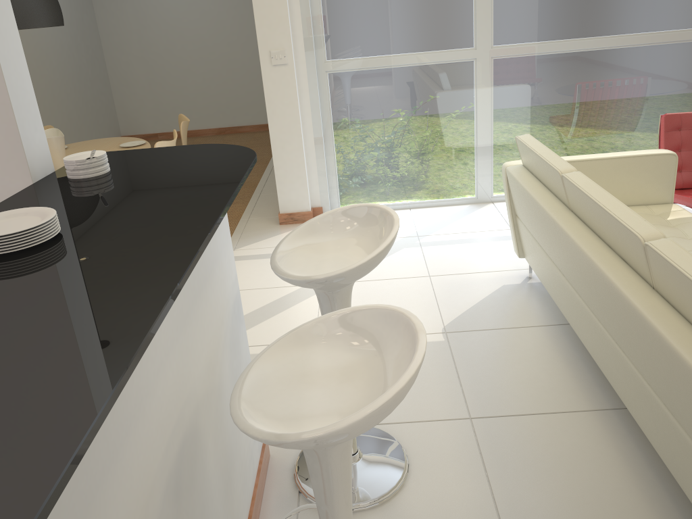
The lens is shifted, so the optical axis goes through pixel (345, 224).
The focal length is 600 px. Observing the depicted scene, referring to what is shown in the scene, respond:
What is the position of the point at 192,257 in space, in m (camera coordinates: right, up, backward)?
(-0.33, -0.07, -1.27)

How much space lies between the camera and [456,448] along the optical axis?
7.78ft

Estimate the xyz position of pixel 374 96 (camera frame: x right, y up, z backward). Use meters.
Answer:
(0.22, 1.02, -4.79)

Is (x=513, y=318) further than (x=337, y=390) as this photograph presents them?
Yes

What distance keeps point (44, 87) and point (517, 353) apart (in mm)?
6252

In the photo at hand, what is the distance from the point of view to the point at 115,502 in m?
1.05

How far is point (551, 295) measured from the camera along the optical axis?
310 centimetres

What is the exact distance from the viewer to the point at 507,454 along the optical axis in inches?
91.3

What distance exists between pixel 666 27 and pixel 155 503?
4.87 m

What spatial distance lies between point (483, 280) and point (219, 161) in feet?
7.15

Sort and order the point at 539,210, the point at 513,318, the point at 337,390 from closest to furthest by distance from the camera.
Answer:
the point at 337,390 < the point at 539,210 < the point at 513,318

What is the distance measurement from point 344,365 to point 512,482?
116 cm

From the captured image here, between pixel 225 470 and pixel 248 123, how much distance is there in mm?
7577

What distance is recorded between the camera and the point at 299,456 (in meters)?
2.36

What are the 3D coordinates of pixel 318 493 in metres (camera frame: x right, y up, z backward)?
(-0.06, -0.63, -1.39)

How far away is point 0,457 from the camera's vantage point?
721 mm

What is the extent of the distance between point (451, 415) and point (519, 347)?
64 cm

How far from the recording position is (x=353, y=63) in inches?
184

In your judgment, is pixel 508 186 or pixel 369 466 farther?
pixel 508 186

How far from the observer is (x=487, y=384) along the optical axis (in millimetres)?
2734

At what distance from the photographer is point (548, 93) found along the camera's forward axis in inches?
188

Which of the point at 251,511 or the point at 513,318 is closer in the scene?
the point at 251,511

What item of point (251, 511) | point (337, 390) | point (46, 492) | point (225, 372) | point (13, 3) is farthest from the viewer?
point (13, 3)
